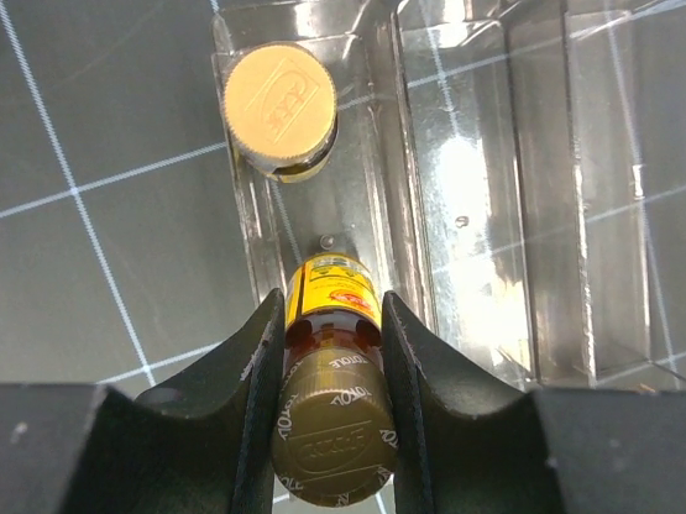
Euclidean the point at x=366, y=10–the point at x=52, y=358 (millimeters): 263
the point at x=366, y=10 depth estimate (millimeters): 259
depth margin the point at x=52, y=341 over the point at x=397, y=351 (millimeters): 162
point-to-point distance the point at x=0, y=181–the point at x=200, y=98 (millimeters): 116
3D dist the point at x=52, y=341 to the point at x=256, y=15 (millimeters): 214
the point at x=256, y=15 observed depth (millimeters): 254
the point at x=52, y=358 distance to camera (millimeters): 277
